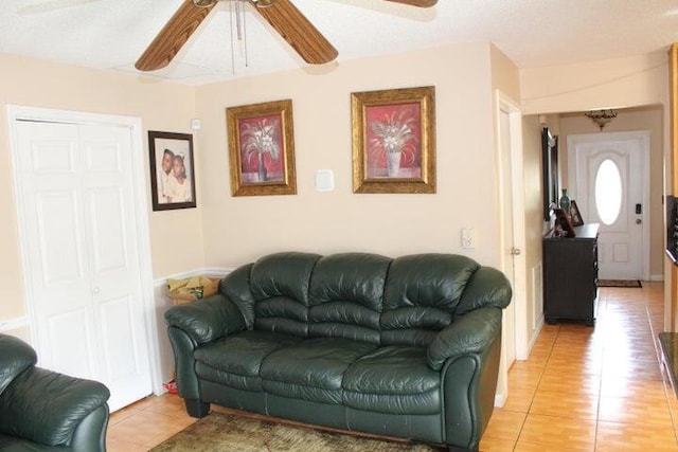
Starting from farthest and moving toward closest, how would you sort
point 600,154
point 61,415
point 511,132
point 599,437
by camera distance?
point 600,154
point 511,132
point 599,437
point 61,415

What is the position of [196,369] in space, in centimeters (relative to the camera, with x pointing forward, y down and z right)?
(362, 93, -92)

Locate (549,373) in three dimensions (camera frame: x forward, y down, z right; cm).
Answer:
(423, 111, 159)

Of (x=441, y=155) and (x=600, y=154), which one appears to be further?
(x=600, y=154)

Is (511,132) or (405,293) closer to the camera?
(405,293)

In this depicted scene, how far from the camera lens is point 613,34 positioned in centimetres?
348

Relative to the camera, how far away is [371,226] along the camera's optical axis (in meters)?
4.01

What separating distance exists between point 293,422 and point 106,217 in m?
1.90

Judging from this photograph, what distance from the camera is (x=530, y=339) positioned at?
479 centimetres

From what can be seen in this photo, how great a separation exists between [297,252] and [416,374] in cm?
153

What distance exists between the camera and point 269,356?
3389mm

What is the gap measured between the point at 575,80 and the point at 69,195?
3757mm

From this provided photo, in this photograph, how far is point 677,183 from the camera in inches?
150

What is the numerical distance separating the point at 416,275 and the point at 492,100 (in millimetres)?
1217

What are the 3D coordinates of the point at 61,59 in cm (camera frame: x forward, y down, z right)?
(350, -104, -174)

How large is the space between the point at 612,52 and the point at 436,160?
60.7 inches

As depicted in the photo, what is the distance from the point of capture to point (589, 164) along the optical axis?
7656 millimetres

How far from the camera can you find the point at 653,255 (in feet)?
24.4

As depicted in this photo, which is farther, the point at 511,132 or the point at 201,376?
the point at 511,132

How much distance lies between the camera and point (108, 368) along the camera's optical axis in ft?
12.8

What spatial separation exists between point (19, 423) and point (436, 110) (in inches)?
115

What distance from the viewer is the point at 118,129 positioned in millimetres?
3963

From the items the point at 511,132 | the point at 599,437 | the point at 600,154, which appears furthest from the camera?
the point at 600,154
